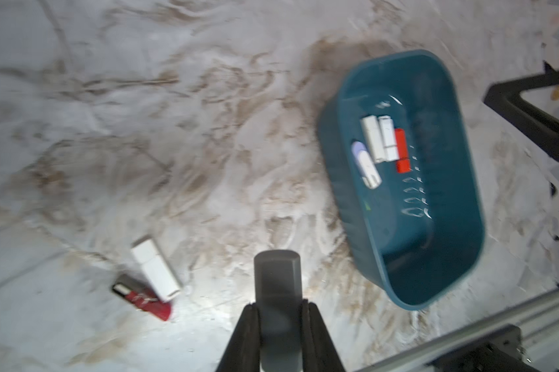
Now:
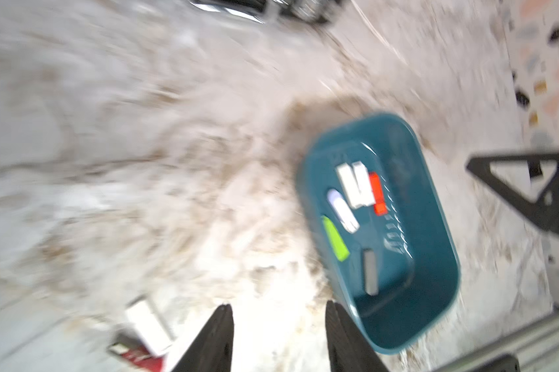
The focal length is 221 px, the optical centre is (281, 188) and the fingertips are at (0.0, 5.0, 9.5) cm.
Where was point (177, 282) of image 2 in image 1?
[186, 224]
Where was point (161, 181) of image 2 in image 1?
[170, 109]
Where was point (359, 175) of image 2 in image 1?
[384, 130]
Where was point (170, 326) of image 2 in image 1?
[178, 272]
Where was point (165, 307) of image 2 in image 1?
[172, 250]
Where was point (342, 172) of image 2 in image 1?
[367, 124]
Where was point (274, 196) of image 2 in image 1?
[294, 141]
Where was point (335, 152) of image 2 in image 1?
[362, 99]
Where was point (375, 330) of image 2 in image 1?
[397, 287]
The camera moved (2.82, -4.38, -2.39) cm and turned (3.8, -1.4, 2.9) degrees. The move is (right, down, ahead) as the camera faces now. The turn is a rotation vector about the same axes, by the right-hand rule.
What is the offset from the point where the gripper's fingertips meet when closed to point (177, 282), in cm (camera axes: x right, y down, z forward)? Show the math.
In image 1: (186, 224)
Lens distortion: small, but non-square pixels can throw off triangulation
Depth by eye ~ 24.0 cm
Right of the camera ~ -11.3 cm
Down from the camera ~ 9.6 cm
Offset = (right, down, depth) - fingertips = (-11.3, 9.6, 24.0) - (0.0, 5.0, 9.5) = (-11.3, 4.6, 14.5) cm
Is that point where the fingertips would close? no
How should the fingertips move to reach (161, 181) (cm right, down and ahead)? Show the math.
In image 1: (170, 109)
Lens distortion: small, but non-square pixels can throw off triangulation
Depth by eye ~ 24.5 cm
Right of the camera = (x - centre x) * depth / focal length = (161 - 281) * 24.5 / 221 = -13.3 cm
Down from the camera = (y - centre y) * depth / focal length = (181 - 188) * 24.5 / 221 = -0.8 cm
Offset = (right, down, depth) - fingertips = (-13.3, -0.8, 24.5) - (0.0, 5.0, 9.5) = (-13.3, -5.8, 15.0) cm
Is that point where the fingertips would close? no
